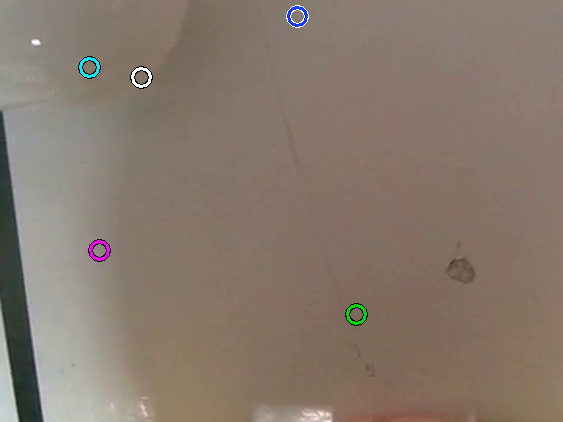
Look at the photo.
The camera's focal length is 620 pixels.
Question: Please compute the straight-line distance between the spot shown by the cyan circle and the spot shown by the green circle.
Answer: 1.8 in.

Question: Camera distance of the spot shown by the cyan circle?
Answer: 3.2 in.

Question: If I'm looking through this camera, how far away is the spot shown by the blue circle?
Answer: 3.0 in.

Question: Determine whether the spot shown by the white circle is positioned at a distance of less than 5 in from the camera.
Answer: Yes.

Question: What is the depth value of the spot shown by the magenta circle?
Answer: 3.4 in.

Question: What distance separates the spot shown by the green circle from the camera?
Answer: 3.3 in.

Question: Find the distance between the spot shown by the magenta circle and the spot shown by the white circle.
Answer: 1.0 in.

